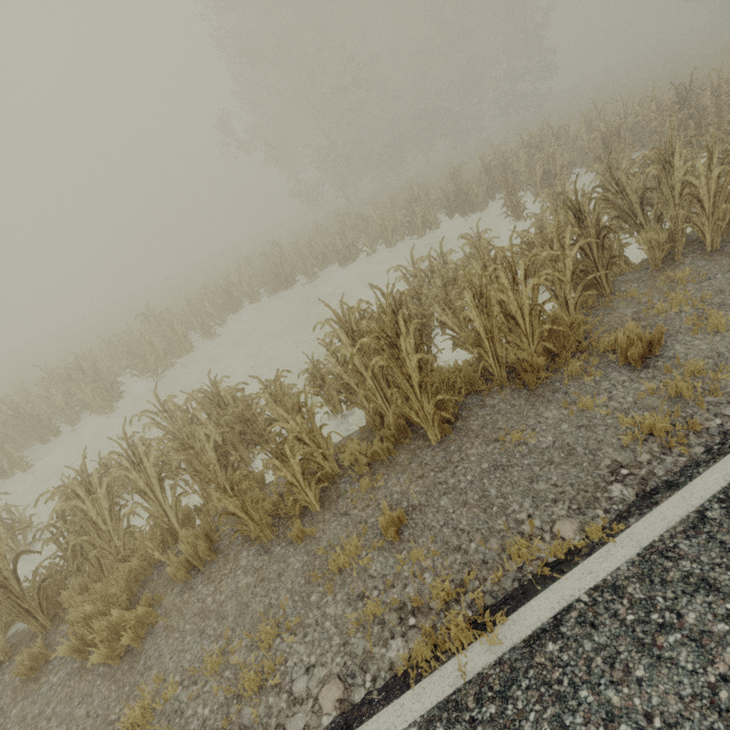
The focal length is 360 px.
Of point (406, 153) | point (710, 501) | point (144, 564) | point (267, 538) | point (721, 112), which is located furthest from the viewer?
point (406, 153)

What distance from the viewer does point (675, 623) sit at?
2287 millimetres

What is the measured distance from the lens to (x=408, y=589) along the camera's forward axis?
10.8 feet

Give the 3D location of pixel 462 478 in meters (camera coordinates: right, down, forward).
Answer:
(1.09, 1.26, 4.07)

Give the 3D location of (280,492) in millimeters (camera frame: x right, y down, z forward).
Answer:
(-1185, 1773, 5090)

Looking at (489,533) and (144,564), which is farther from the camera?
(144,564)

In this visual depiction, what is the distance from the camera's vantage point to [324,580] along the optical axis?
12.1ft

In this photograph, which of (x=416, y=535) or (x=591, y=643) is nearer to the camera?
(x=591, y=643)

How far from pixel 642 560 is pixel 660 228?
615 cm

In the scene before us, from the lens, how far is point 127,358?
1369cm

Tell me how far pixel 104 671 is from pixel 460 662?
3791mm

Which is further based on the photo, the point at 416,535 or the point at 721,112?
the point at 721,112

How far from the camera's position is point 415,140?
106 ft

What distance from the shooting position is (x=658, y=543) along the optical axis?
270cm

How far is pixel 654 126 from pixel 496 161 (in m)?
6.09

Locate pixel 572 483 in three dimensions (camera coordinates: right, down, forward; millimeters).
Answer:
(1998, 1140, 3523)

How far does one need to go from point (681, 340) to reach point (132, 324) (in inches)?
1098

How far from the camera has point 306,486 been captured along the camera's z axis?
169 inches

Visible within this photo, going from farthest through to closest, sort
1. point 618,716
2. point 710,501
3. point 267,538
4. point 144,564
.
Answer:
point 144,564, point 267,538, point 710,501, point 618,716

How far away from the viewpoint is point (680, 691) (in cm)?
204

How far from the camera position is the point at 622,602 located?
249 centimetres

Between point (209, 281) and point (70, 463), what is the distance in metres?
20.2
